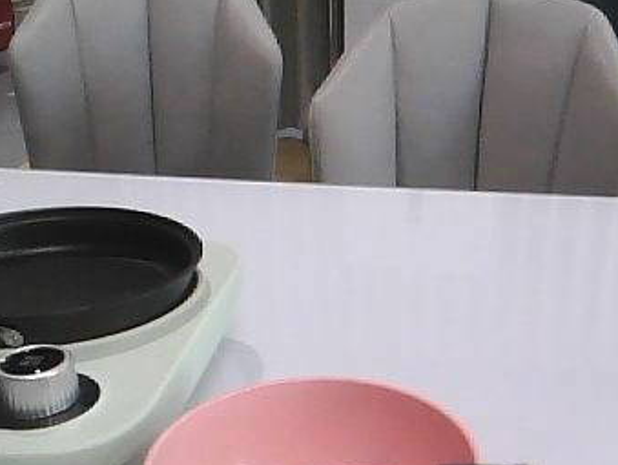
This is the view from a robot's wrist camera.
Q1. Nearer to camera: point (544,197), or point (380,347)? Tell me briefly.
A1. Point (380,347) is closest.

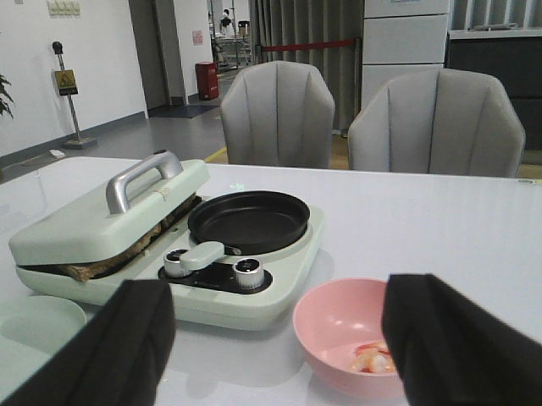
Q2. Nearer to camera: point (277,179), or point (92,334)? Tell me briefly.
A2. Point (92,334) is closest.

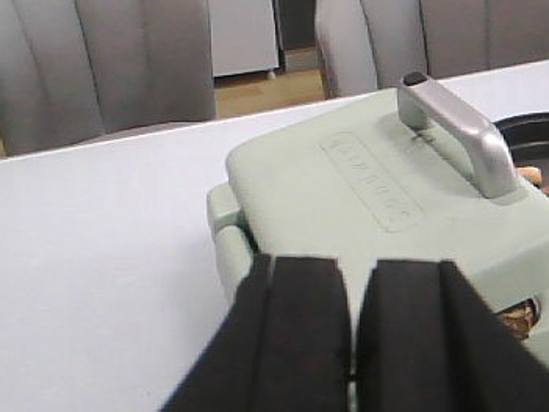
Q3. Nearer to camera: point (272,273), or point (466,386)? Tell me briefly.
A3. Point (466,386) is closest.

